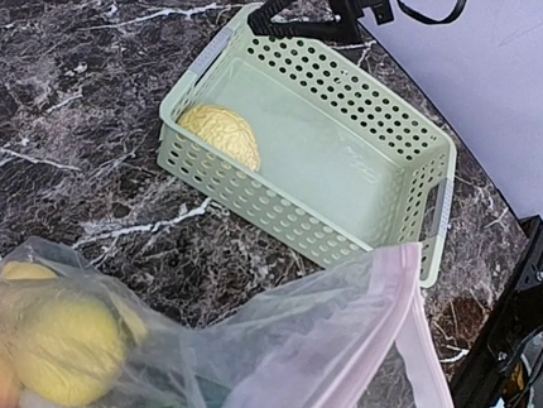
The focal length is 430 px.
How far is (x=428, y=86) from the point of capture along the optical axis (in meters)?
0.710

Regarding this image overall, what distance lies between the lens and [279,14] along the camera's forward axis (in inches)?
23.29

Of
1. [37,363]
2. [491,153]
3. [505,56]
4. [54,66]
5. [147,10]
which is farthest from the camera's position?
[491,153]

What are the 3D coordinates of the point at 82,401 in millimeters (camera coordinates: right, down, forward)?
(-103, 112, 209)

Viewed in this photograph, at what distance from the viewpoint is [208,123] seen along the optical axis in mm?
371

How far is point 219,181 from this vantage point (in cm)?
38.5

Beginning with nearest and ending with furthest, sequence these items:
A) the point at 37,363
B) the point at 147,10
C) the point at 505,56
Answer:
1. the point at 37,363
2. the point at 147,10
3. the point at 505,56

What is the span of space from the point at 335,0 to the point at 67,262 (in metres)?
0.293

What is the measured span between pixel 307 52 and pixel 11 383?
432 mm

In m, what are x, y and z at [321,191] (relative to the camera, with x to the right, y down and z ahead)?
(0.055, -0.014, 0.480)

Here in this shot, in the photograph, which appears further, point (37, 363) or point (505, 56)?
point (505, 56)

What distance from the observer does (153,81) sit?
450 millimetres

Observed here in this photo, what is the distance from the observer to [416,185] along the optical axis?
1.660ft

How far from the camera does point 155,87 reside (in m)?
0.447

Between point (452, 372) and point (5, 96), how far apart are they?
582 mm

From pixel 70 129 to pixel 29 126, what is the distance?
0.041m

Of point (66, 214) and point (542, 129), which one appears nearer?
point (66, 214)

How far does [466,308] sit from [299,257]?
24.9cm

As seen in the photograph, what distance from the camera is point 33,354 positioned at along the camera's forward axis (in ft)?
0.682

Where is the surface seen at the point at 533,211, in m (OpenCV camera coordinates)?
(0.477, 0.011, 0.690)

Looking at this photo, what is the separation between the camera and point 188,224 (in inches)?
15.73

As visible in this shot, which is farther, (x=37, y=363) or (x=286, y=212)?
(x=286, y=212)

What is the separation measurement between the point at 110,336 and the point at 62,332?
0.028 m
